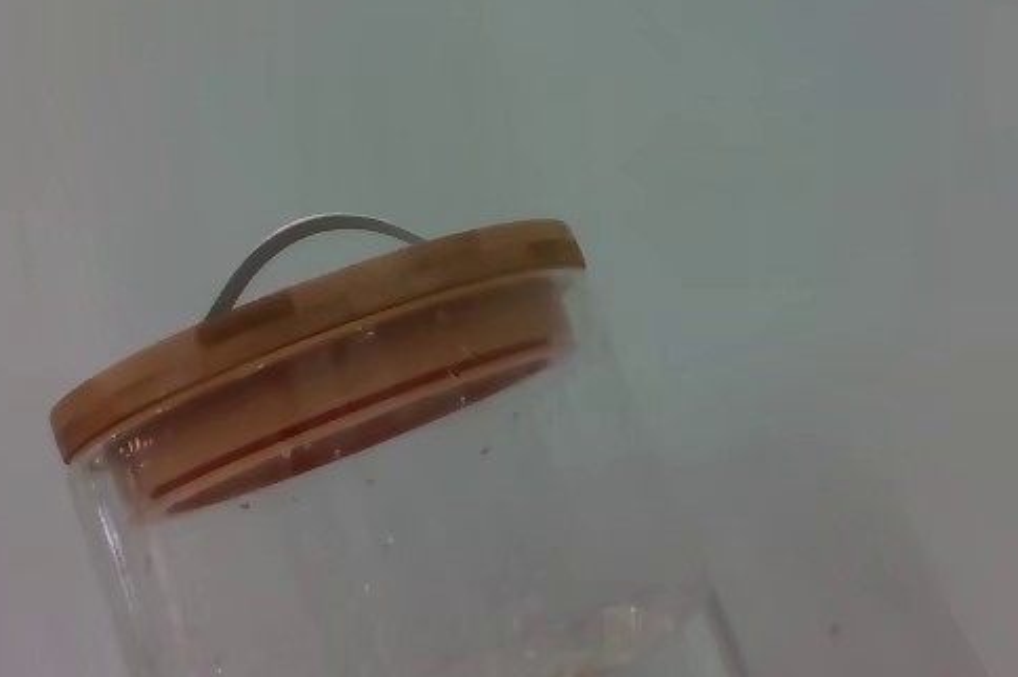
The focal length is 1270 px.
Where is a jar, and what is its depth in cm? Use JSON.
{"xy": [381, 472], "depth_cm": 30.9}
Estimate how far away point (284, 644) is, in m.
0.303
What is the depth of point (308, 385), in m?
0.297
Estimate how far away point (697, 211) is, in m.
0.417
